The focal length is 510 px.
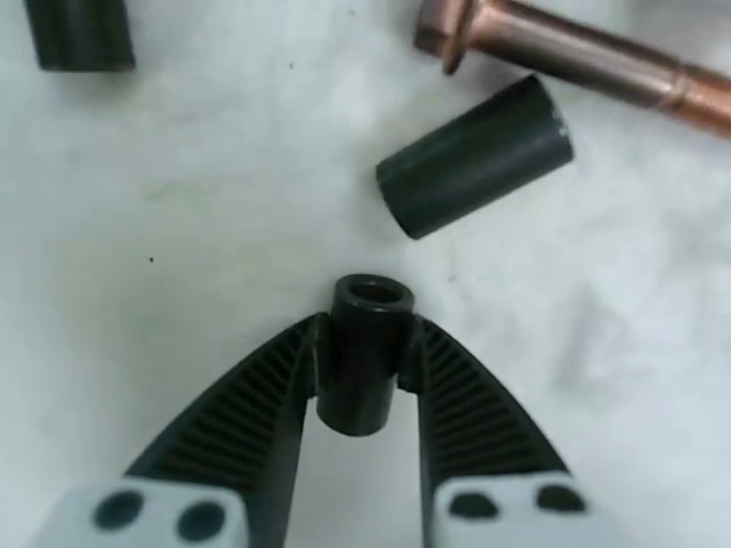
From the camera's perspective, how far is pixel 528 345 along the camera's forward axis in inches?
5.49

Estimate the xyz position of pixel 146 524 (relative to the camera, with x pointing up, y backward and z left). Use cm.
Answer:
(-3.5, -7.1, 3.2)

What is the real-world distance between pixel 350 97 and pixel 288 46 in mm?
18

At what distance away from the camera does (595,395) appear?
0.144 metres

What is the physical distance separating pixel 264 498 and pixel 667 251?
108 mm

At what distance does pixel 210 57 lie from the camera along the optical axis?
4.88 inches

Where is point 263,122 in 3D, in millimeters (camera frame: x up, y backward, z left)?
(37, -127, 28)

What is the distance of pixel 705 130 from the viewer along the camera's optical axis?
11.2cm

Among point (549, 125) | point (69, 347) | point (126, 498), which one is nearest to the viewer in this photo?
point (126, 498)

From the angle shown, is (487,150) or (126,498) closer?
(126,498)

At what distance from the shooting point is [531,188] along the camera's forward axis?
0.125 m

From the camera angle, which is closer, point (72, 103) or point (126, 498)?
point (126, 498)

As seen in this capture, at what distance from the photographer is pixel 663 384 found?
14.1 centimetres

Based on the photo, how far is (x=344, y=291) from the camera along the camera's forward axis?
12.8 cm

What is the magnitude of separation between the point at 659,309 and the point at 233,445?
0.108 meters

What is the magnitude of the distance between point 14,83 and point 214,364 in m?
0.090

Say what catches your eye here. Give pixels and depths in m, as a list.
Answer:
- upright black sleeve (363, 378): 0.130 m
- bare copper bolt (570, 57): 0.104 m

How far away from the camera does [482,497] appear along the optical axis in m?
0.079
